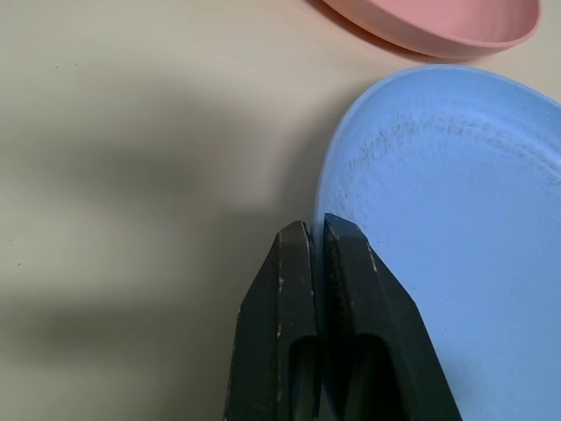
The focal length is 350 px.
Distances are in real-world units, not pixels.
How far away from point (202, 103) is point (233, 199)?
44 millimetres

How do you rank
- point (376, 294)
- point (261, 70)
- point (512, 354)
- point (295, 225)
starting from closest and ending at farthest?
point (376, 294) < point (295, 225) < point (512, 354) < point (261, 70)

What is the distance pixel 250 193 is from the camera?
12.4 centimetres

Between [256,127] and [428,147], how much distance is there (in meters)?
0.075

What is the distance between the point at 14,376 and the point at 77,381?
0.55 inches

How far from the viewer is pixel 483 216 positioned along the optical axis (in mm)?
147

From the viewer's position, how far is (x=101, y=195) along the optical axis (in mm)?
108

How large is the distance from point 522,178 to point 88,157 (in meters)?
0.189

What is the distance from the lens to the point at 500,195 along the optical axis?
15.7 centimetres

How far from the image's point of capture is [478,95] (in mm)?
161

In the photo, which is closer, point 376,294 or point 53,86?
point 376,294

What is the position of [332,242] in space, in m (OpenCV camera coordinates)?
(0.013, 0.008, 0.079)

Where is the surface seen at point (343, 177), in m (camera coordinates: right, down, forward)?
(0.024, -0.012, 0.125)

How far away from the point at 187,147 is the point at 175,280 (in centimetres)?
4.9

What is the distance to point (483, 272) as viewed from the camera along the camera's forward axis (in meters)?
0.131

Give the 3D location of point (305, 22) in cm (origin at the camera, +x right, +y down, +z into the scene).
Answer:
(1.5, -9.8, 18.1)

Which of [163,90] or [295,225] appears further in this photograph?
[163,90]

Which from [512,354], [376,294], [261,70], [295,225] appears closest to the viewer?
[376,294]

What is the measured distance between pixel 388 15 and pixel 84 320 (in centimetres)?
17.6

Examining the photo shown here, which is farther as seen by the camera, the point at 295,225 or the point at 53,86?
the point at 53,86

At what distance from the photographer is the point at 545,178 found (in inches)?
6.74

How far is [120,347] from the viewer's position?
91 mm

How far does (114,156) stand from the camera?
115mm
